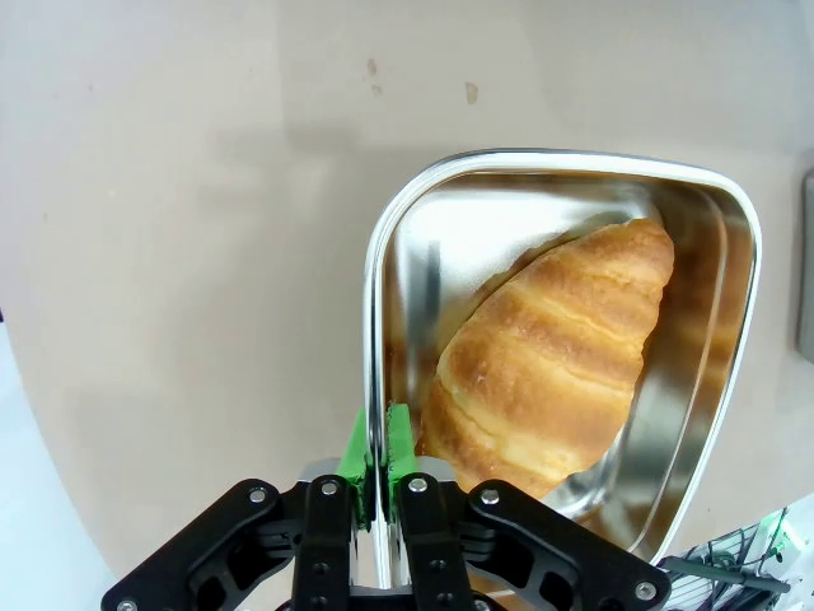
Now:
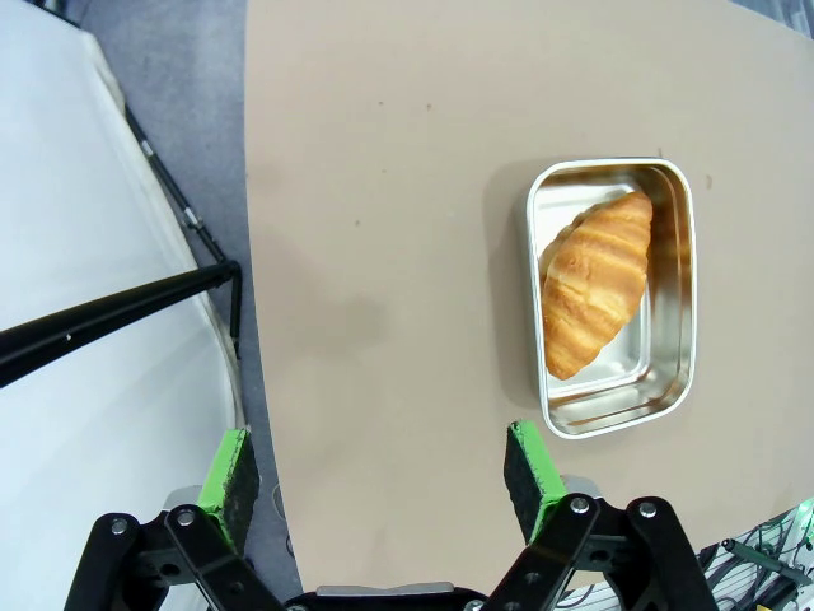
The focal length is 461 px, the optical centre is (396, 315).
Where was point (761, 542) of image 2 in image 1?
[712, 553]
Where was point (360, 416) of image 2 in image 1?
[86, 409]
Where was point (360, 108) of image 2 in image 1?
[41, 108]
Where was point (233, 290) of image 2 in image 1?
hidden
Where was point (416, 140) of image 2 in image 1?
[81, 126]
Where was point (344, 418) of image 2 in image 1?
[75, 410]
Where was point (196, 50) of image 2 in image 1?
hidden
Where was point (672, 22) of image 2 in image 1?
out of view
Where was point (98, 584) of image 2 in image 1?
on the gripper
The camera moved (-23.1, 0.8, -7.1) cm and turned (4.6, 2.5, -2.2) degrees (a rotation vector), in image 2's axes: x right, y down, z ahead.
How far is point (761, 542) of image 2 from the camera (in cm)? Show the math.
In image 1: (712, 553)
Lens distortion: too large to triangulate
Depth by eye ≈ 59.8 cm
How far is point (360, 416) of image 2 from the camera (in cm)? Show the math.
In image 1: (86, 409)
Lens distortion: too large to triangulate
Depth by eye ≈ 35.4 cm
